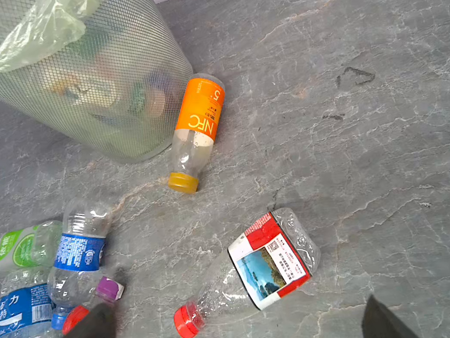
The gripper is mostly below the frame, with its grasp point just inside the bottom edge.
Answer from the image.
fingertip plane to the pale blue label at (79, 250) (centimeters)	23.3
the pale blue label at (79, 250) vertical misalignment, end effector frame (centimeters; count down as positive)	19.5
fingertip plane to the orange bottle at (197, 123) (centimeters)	31.4
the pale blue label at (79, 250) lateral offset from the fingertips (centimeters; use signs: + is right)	-20.8
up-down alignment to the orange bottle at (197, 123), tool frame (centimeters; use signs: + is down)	5.9
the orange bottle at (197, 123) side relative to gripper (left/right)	left
